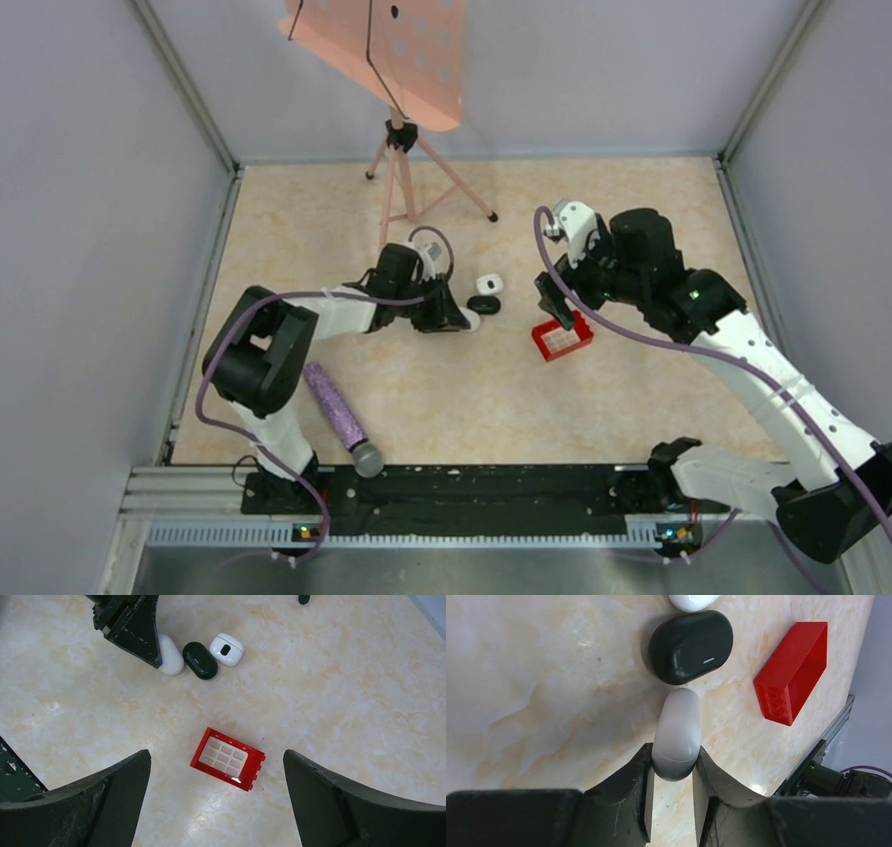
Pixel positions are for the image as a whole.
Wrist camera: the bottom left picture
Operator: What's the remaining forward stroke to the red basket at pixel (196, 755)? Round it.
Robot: Around 10 centimetres forward.
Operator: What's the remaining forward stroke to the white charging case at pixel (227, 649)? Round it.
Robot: Around 24 centimetres forward.
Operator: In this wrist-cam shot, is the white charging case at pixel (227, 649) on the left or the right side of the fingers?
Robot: Hmm, right.
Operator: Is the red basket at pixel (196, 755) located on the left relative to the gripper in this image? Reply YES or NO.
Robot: YES.
